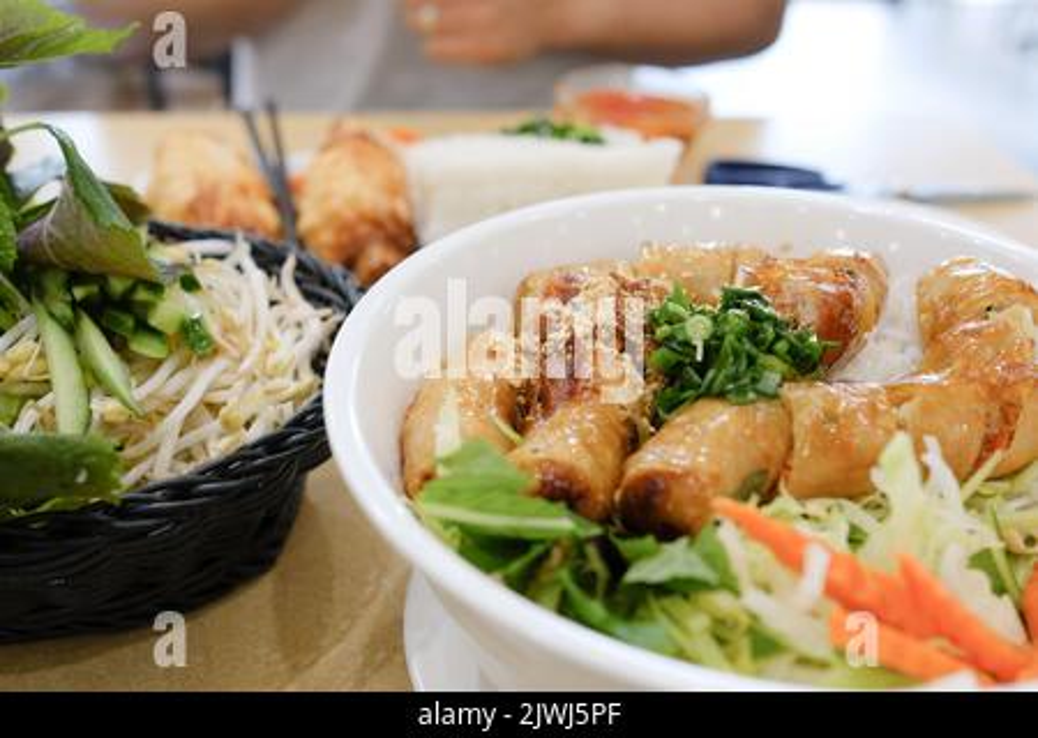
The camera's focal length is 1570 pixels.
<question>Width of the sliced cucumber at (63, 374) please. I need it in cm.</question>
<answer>1.1 cm</answer>
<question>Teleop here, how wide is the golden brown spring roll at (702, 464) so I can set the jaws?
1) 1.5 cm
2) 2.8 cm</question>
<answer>2) 2.8 cm</answer>
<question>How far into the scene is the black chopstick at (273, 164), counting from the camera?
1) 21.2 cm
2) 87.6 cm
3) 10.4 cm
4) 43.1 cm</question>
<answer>2) 87.6 cm</answer>
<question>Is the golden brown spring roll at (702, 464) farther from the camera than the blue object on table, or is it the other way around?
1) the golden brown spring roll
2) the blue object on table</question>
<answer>2) the blue object on table</answer>
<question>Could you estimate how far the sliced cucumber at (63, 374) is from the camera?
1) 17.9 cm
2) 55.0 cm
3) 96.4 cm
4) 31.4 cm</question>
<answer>2) 55.0 cm</answer>
